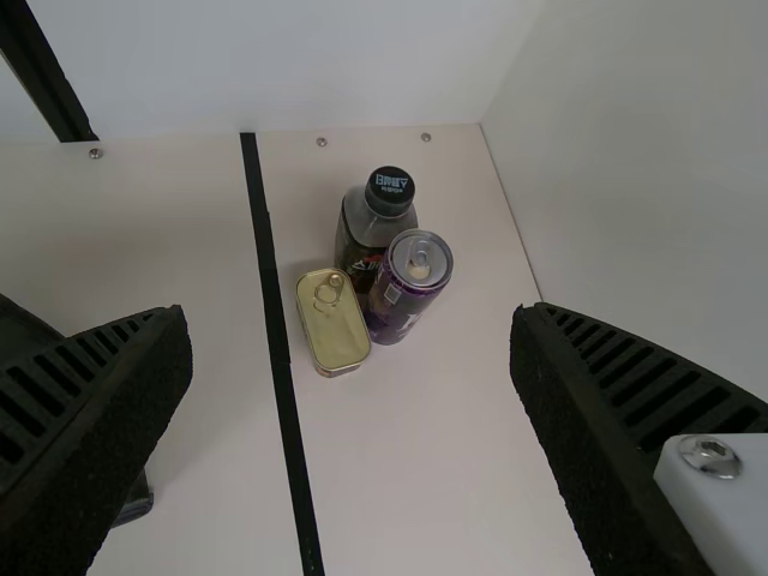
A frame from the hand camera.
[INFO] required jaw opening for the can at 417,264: 1.9 in.
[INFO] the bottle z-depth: 15.5 in.
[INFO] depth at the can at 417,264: 14.9 in.
